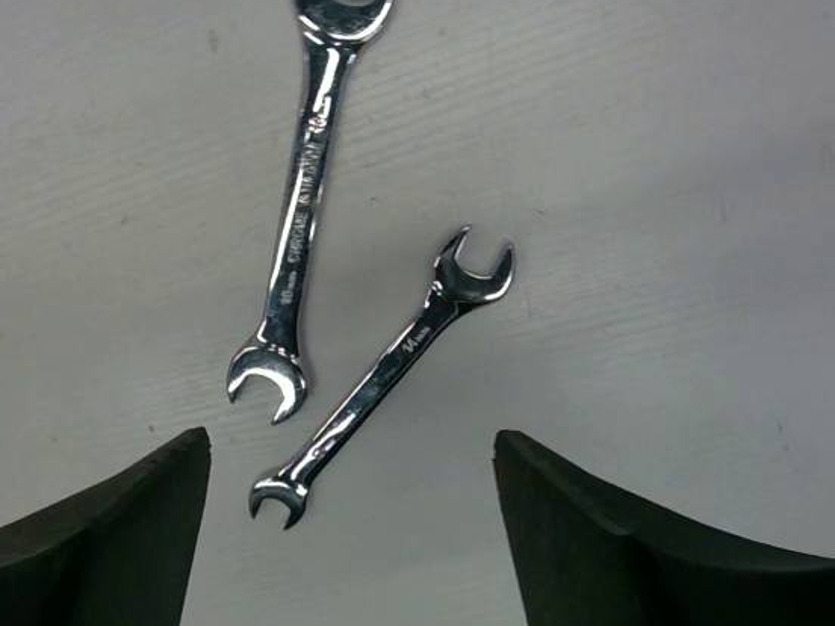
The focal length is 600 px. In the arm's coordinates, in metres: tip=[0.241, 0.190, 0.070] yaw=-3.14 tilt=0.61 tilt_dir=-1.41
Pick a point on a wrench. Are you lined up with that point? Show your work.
Wrench: pixel (339, 29)
Where the gripper would land if lowered vertically: (375, 367)
Gap right in the image: about -0.012 m
Gap up in the image: about 0.119 m
Image right, in the arm's axes = (cos(yaw), sin(yaw)) = (cos(-3.14), sin(-3.14)) = (-1.000, -0.002)
Image up, in the arm's axes = (-sin(yaw), cos(yaw)) = (0.002, -1.000)
Move = gap right * image right + gap up * image up = -0.012 * (-1.000, -0.002) + 0.119 * (0.002, -1.000) = (0.012, -0.119) m
Goal = tip + move = (0.241, 0.190) + (0.012, -0.119) = (0.253, 0.071) m
Distance to move = sqrt(0.012^2 + (-0.119)^2) = 0.120 m
Lined up (within 0.02 m)? 0.120 >= 0.02, so no
